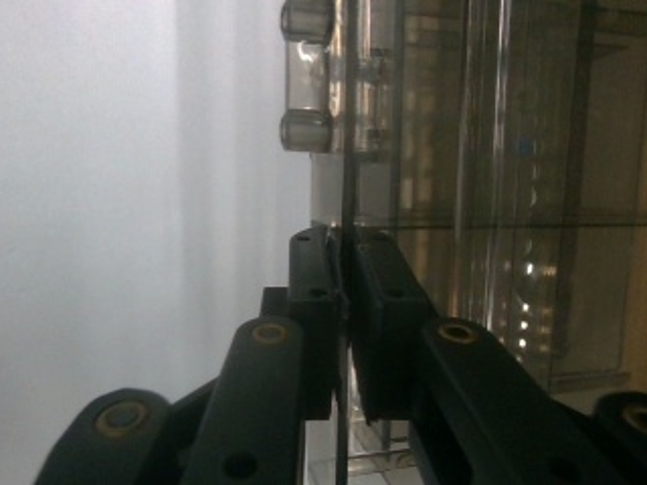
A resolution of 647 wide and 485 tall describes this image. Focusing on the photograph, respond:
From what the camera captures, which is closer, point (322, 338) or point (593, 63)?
point (322, 338)

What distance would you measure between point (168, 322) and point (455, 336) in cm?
14.3

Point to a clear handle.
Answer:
(306, 75)

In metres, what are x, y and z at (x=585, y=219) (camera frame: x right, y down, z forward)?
(0.123, -0.011, 0.215)

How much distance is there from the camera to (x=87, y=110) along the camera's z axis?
0.17 m

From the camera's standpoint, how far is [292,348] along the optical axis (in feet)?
0.22

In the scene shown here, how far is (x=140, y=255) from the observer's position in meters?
0.18

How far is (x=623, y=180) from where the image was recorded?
0.21 meters

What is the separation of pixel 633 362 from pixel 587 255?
2.33 inches

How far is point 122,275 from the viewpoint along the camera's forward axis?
17.8cm

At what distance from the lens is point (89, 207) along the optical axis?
0.17 metres

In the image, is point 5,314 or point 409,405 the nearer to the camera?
point 409,405

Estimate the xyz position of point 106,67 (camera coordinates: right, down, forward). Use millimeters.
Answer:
(-86, -69, 167)

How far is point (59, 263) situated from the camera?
6.74 inches

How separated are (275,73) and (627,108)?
0.533 ft

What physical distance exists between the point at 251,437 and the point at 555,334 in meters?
0.21

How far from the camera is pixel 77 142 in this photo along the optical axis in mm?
168
